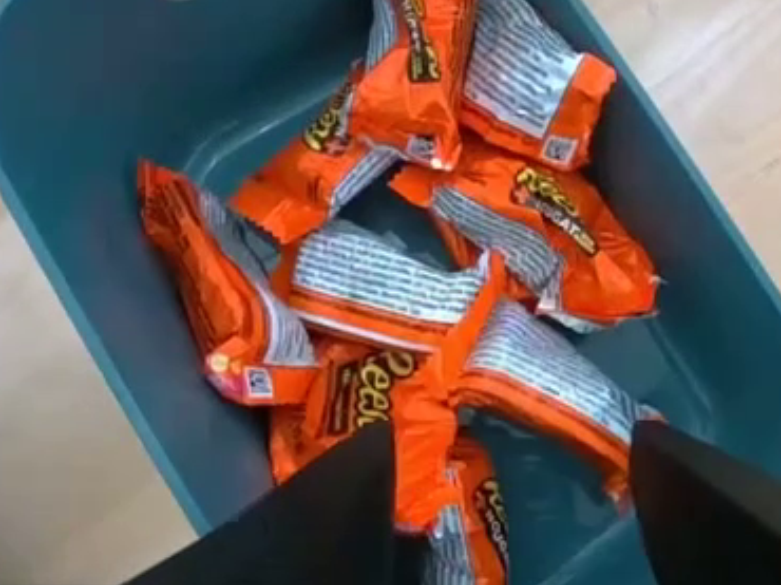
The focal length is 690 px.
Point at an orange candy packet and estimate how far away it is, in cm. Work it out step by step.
Position in the image: (518, 208)
Edges: (443, 173), (652, 301)
Size in the image = √((652 - 443)² + (301 - 173)²) = 245 px
Real size ≈ 6.7 cm
Distance = focal length · real size / size in the image = 690 · 6.7 / 245 = 18.9 cm
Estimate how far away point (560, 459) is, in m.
0.216
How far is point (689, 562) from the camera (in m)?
0.086
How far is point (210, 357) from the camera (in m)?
0.172
